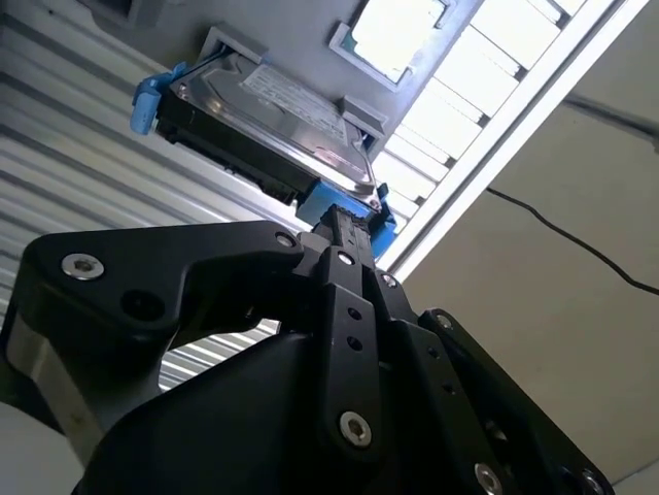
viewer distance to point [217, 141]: 16.4 centimetres
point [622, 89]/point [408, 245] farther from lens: point [622, 89]
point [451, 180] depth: 34.7 centimetres
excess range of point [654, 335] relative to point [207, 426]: 153.7 centimetres
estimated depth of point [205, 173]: 34.3 centimetres
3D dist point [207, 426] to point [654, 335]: 204.8 centimetres
